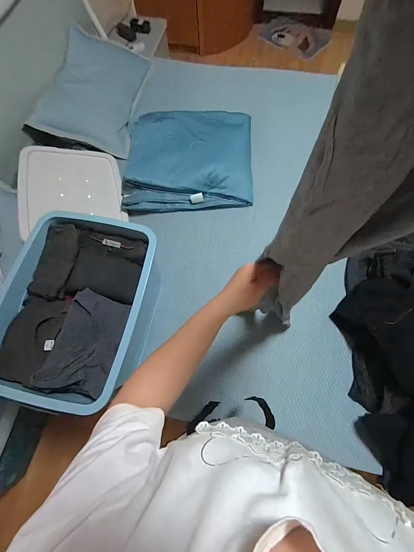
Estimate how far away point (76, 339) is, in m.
0.653
